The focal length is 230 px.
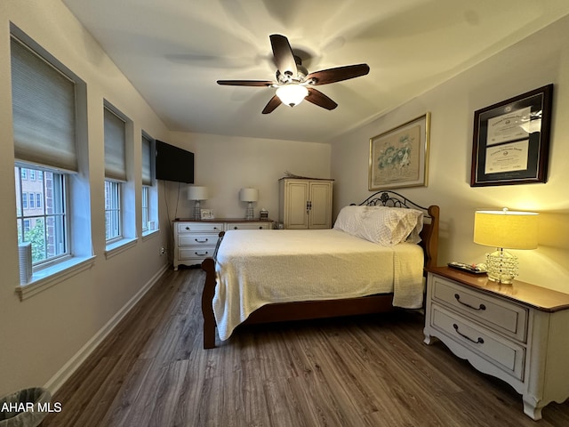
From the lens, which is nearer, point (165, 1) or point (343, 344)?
point (165, 1)

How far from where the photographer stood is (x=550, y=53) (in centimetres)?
164

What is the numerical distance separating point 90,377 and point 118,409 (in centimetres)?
43

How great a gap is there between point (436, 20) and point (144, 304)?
3.69 meters

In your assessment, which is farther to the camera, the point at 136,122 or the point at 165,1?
the point at 136,122

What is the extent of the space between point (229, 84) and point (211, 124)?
6.82ft

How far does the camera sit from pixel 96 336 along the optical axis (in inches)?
74.4

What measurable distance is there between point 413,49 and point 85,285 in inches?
125

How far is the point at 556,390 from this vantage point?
4.45ft

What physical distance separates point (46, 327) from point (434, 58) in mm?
3454

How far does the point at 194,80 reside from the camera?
2439 millimetres

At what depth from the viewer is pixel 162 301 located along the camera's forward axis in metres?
2.76

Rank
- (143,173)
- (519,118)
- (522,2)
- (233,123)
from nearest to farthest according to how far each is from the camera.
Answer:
1. (522,2)
2. (519,118)
3. (143,173)
4. (233,123)

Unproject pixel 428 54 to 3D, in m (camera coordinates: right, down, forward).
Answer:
(1.22, -1.35, 1.99)

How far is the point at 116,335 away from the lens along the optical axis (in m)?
2.05

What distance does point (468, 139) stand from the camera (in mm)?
2205

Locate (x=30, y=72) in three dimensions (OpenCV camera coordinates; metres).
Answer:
(-1.48, -0.82, 1.37)

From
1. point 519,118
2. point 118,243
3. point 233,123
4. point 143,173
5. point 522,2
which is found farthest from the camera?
point 233,123

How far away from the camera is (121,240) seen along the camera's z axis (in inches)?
101

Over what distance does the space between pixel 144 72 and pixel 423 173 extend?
123 inches

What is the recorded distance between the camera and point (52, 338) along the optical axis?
56.6 inches

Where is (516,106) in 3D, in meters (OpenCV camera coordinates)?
(1.80, -0.83, 1.82)

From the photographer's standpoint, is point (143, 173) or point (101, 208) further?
point (143, 173)
